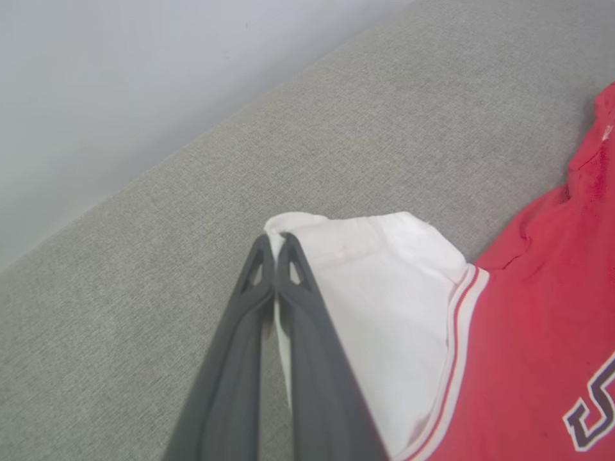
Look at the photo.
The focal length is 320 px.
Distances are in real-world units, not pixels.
What distance is there between the spot at pixel x=471, y=319 and the spot at pixel x=178, y=35? 15.8 inches
what depth is the spot at pixel x=498, y=367 at 7.8 inches
Which is nearer to the camera, would you say: the spot at pixel x=223, y=266 or the spot at pixel x=612, y=113? The spot at pixel x=223, y=266
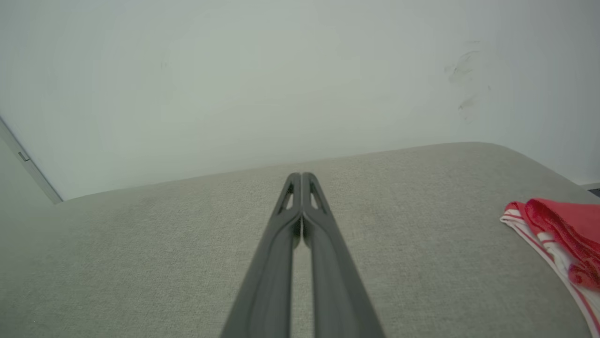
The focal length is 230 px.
What distance is there between the spot at pixel x=45, y=75 and the spot at pixel x=187, y=264? 31.6 inches
what depth is the spot at pixel x=231, y=279 at 9.6 inches
Which is nearer to the camera, would you say: the spot at pixel x=333, y=12 or the spot at pixel x=174, y=126? The spot at pixel x=333, y=12
